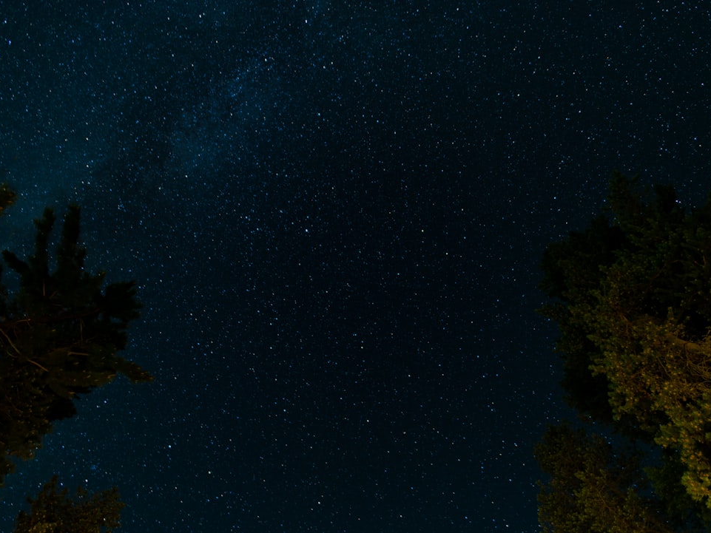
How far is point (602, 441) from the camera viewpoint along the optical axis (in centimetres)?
927

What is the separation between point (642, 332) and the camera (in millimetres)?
5980

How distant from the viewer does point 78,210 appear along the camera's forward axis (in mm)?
5388

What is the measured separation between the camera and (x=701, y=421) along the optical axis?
533 cm

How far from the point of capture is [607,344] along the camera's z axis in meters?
6.28

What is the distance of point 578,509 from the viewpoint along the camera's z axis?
8969 mm

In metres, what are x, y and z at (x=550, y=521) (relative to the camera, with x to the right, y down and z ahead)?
(4.02, 5.27, 9.07)

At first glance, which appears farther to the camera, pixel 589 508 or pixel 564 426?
pixel 564 426

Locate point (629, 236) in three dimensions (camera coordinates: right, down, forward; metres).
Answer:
(4.10, -0.44, 6.60)

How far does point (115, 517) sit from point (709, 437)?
963 centimetres

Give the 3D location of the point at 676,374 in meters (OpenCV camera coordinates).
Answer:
(4.10, 1.38, 5.67)

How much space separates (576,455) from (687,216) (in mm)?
5704

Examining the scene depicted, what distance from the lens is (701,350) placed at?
18.7ft

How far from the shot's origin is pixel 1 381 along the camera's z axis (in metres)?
4.62

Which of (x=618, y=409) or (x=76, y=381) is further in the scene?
(x=618, y=409)

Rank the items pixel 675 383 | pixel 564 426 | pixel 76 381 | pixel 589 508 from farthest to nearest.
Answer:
pixel 564 426, pixel 589 508, pixel 675 383, pixel 76 381

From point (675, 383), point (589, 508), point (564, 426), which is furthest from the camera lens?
point (564, 426)

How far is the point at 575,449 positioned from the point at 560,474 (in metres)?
0.64

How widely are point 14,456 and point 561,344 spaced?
8.62 metres

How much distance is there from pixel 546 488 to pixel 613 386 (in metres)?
4.42

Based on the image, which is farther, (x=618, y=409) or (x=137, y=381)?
(x=618, y=409)

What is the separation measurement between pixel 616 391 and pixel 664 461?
8.29 feet

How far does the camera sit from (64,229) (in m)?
5.35
